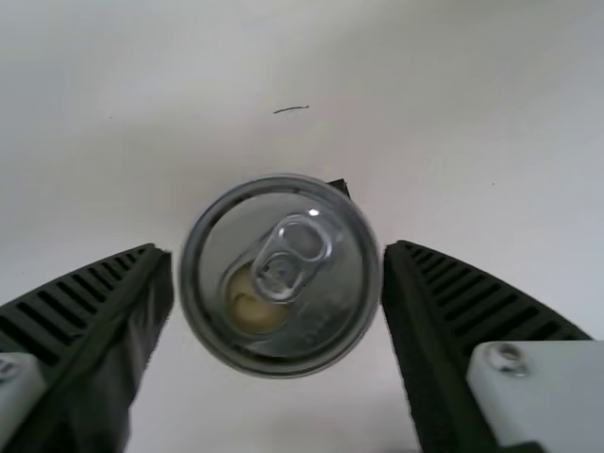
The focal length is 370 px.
please estimate depth for the point at (327, 27)
Reply in plain English.
I'd estimate 10.0 inches.

From this vantage point, how far off is the point at (573, 317)? Reply in plain English.
9.7 inches from the camera.

So how far is the point at (444, 136) from the point at (340, 365)? Reply in plain English.
The distance is about 6.7 inches.

How far is it from the point at (573, 317) over to the point at (498, 46)? Reply in plain English.
I get 7.5 inches.

how about the point at (490, 265), is it farther than 20 inches from the camera
True or false?
False.

Please determine how far apart the point at (448, 136) and the point at (327, 27) are. Reply in plain English.
Around 4.4 inches, point to point.

